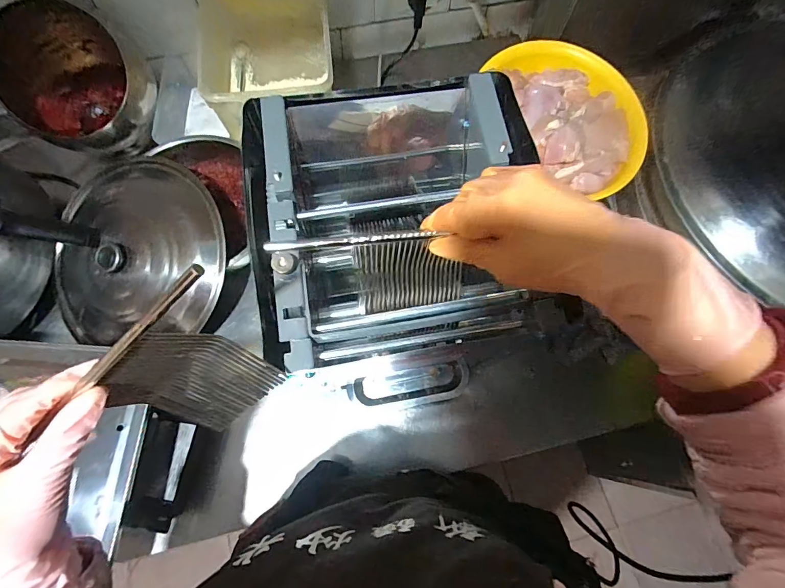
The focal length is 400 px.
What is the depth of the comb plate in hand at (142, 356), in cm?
27.7
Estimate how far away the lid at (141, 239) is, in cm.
58.9
